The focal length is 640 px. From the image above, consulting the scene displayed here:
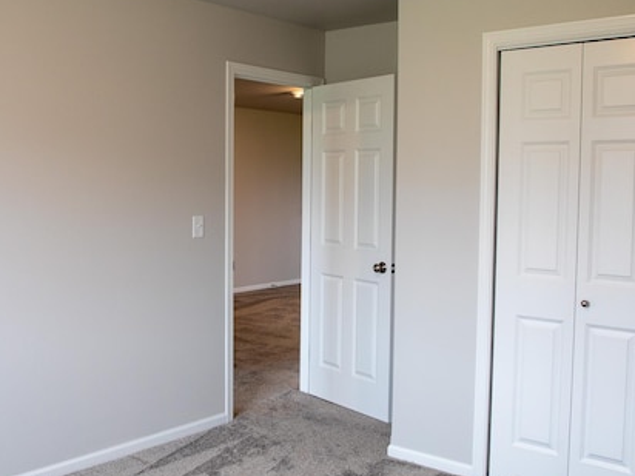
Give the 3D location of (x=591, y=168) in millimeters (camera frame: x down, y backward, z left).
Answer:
(-308, -2884, -1208)

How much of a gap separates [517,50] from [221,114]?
5.52 ft

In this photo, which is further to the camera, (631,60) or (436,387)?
(436,387)

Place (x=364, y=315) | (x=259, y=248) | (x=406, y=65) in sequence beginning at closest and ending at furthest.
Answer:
1. (x=406, y=65)
2. (x=364, y=315)
3. (x=259, y=248)

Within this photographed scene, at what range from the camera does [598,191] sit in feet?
9.44

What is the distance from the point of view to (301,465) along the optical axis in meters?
3.29

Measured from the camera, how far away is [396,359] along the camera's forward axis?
3.42m

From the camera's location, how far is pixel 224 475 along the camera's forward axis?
3.17 metres

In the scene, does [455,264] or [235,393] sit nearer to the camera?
[455,264]

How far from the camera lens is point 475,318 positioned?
3.16 metres

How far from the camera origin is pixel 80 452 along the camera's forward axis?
3.20 metres

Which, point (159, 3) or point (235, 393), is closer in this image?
point (159, 3)

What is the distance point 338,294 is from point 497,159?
1536 mm

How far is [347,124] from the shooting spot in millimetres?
4105

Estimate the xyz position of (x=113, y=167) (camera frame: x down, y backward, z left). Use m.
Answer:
(-0.37, -3.26, 1.05)

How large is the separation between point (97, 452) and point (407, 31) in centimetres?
268

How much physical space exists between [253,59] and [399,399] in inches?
86.3

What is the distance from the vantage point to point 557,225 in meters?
2.98

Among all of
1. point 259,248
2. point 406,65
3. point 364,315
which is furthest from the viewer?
point 259,248

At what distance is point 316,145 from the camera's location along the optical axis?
4.29 m

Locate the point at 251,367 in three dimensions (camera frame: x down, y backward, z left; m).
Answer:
(1.01, -5.03, 0.52)

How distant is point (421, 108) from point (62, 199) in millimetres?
1840

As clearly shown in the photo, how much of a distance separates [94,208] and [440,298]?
70.9 inches
